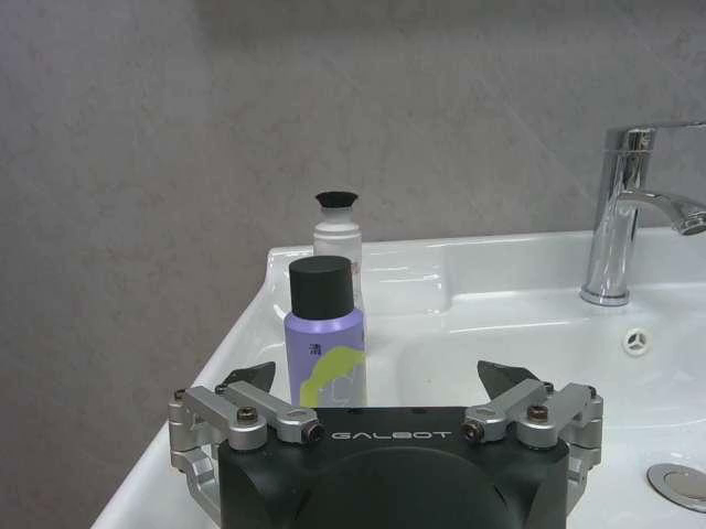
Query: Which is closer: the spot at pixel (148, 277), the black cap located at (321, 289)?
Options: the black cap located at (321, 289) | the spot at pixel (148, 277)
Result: the black cap located at (321, 289)
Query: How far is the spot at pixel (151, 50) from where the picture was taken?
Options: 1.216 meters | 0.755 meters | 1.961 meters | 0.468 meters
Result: 0.468 meters
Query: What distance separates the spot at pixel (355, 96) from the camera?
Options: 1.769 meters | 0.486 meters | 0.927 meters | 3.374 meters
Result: 0.486 meters
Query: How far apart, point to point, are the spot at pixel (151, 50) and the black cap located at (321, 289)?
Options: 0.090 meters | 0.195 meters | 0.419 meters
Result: 0.419 meters
